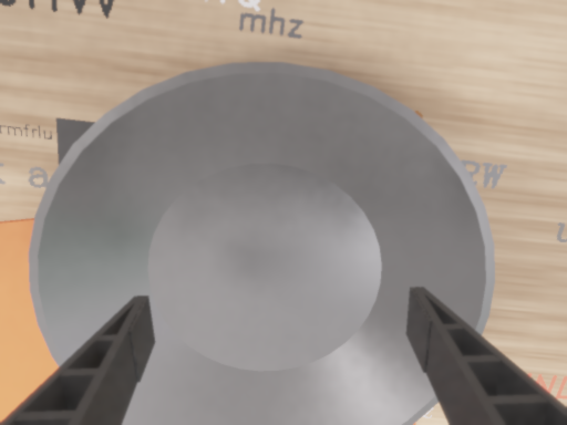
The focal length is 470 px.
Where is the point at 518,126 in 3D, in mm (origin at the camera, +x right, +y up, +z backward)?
(82, 30, -163)

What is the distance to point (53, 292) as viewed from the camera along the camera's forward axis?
157mm

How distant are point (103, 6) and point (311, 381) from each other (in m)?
0.15

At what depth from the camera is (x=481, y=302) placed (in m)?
0.16

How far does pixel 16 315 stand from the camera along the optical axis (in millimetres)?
183

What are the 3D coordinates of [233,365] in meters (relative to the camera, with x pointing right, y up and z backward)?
(-0.020, -0.062, -0.188)

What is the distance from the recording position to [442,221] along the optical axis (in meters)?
0.15

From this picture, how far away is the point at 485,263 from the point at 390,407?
0.07 meters

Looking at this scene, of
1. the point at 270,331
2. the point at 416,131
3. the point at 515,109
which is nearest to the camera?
the point at 416,131

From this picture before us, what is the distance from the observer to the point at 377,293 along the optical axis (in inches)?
7.00

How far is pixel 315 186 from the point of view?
16.2 centimetres

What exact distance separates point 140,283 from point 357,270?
0.265ft

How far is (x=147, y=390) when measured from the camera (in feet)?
0.58

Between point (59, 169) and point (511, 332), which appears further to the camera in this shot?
point (511, 332)

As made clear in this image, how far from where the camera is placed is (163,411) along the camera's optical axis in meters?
0.18

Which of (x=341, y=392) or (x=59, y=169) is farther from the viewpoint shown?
(x=341, y=392)

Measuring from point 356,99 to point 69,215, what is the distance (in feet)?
0.32
